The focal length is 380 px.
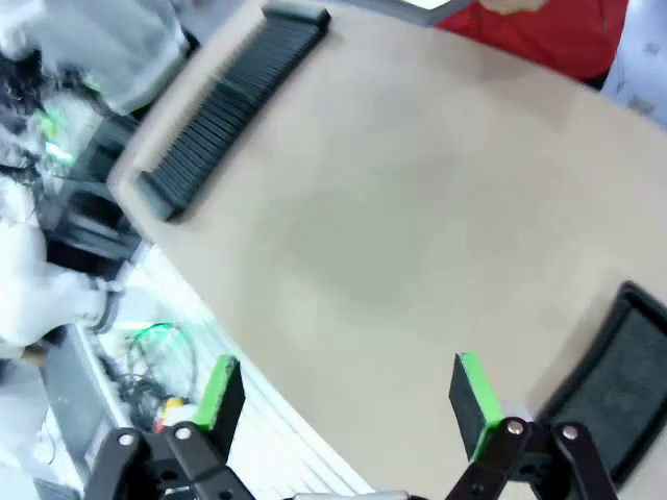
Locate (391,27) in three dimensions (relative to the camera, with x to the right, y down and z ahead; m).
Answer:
(0.100, -0.409, 0.573)

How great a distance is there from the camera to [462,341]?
40.1cm

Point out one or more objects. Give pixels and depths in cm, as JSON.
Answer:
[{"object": "tray", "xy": [615, 385], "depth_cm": 29.7}, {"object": "rack", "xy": [235, 99], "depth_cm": 65.1}]

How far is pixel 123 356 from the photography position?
0.771m

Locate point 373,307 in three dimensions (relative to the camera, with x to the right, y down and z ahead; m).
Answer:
(0.048, 0.061, 0.458)

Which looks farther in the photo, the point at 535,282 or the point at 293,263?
the point at 293,263

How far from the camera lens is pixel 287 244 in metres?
0.539

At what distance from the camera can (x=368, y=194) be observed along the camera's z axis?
50.3cm

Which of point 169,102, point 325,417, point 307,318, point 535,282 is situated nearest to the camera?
point 535,282

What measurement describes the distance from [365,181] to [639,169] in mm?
377

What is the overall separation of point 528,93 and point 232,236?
1.640ft

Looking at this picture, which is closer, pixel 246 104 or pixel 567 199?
pixel 567 199

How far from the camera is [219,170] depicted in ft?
2.114

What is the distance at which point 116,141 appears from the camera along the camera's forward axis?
4.922 feet

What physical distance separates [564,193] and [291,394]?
0.432 meters

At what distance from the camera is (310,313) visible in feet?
1.620

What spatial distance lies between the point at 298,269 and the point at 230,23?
27.88 inches

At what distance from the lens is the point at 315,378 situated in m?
0.465
